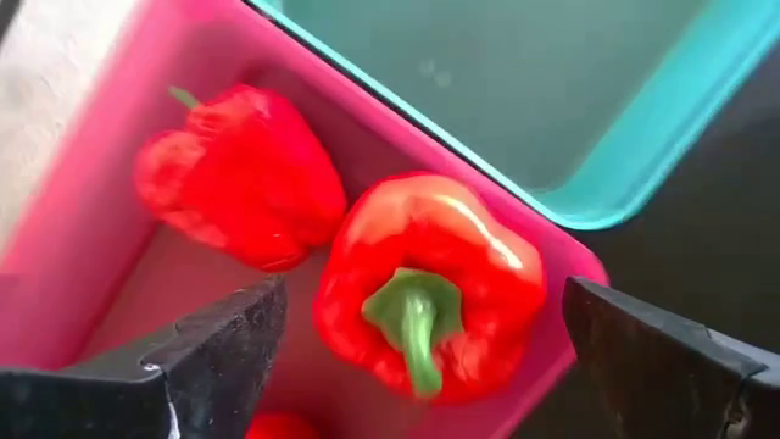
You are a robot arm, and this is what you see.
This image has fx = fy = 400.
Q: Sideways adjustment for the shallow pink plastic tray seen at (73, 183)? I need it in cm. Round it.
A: left: 14
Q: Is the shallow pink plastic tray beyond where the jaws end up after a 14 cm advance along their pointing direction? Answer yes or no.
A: no
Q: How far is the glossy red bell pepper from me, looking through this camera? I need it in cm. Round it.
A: 11
